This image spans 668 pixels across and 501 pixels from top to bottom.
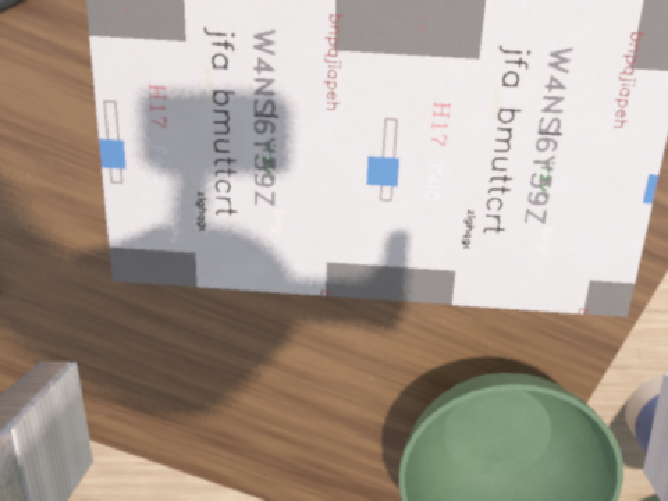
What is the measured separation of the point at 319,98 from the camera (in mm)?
304

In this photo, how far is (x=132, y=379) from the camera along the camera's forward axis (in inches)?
14.64

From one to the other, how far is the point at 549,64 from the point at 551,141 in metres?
0.04

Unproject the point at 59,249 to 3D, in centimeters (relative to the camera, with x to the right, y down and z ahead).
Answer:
(-15.7, 0.0, 34.8)

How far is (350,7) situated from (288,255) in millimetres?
134

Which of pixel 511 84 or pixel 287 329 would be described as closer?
pixel 511 84

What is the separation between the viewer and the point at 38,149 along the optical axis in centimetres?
32.9

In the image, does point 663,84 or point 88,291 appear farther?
point 88,291

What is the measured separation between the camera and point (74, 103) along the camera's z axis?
0.32 metres

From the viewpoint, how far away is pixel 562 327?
0.33 meters

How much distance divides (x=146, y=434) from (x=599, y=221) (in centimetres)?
30.4

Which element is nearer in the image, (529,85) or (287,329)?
(529,85)

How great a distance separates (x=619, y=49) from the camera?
281 millimetres

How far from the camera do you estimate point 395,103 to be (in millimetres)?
301

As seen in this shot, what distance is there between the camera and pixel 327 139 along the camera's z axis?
311 mm

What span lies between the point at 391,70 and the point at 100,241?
0.19m

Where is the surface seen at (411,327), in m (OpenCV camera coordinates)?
(0.045, 0.045, 0.342)
